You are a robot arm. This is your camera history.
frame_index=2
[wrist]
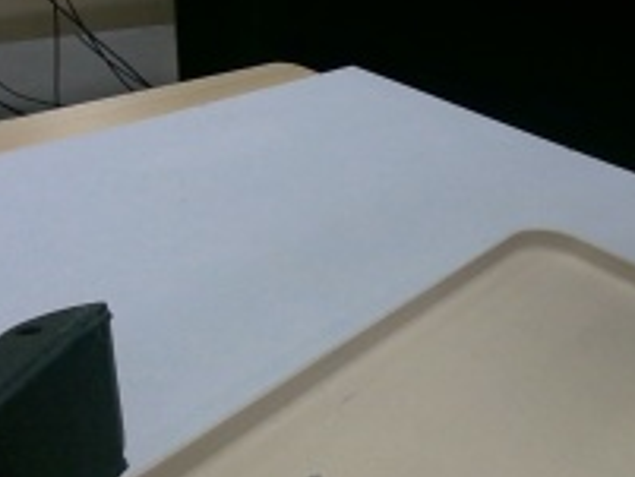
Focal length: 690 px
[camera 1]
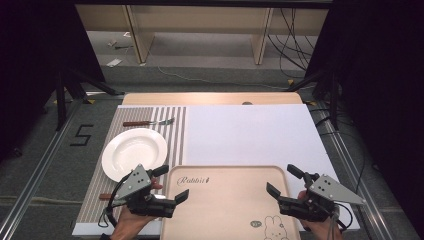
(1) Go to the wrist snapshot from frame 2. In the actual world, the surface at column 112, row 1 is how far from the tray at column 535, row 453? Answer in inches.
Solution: 70.3
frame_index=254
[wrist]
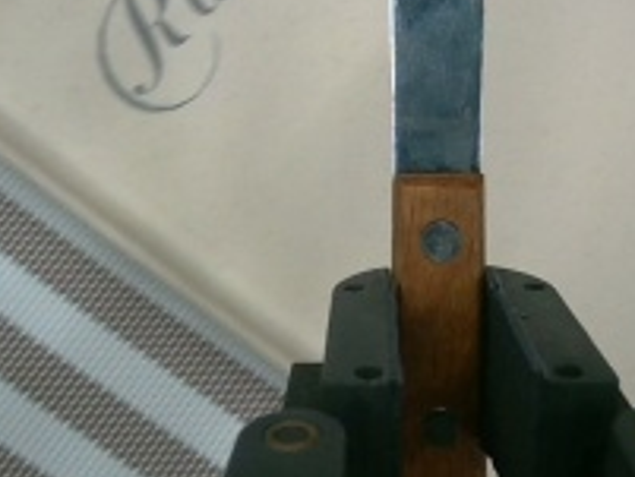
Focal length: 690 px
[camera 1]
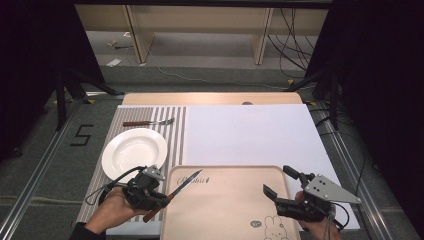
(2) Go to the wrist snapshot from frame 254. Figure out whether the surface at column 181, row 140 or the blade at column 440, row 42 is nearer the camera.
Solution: blade at column 440, row 42
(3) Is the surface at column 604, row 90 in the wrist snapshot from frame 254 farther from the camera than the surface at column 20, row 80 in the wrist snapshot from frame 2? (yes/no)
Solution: No
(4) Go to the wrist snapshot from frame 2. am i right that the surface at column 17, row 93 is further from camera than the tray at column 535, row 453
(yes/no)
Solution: Yes
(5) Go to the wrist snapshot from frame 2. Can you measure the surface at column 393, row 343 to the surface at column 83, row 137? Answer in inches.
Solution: 11.9
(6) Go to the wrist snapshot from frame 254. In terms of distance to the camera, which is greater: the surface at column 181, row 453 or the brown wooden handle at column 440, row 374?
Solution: surface at column 181, row 453
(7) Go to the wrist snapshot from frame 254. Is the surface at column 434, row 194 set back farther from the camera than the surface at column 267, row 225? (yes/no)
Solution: No
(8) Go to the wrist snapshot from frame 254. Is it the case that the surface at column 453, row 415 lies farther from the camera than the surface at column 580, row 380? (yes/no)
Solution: Yes
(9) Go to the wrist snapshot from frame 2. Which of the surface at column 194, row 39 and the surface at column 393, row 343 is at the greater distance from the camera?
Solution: surface at column 194, row 39
